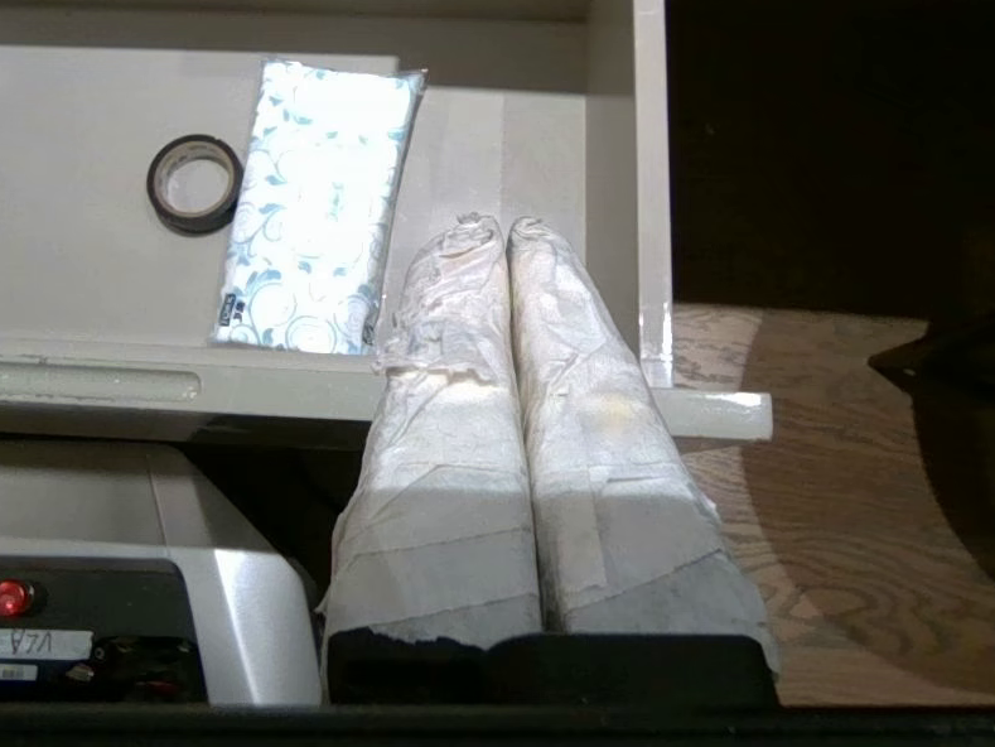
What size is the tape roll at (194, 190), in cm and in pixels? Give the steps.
Real size ~ 7.0 cm
Edge pixels: (194, 134), (194, 235)
Apparent size = 235 - 134 = 101 px
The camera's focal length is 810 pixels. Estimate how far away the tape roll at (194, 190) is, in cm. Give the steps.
Depth = focal length * real size / apparent size = 810 * 7.0 / 101 = 56.1 cm
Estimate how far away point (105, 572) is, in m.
0.618
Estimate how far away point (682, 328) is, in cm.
91.1
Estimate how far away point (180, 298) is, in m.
0.533
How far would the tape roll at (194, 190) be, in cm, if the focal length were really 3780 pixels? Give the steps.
Depth = focal length * real size / apparent size = 3780 * 7.0 / 101 = 262.0 cm
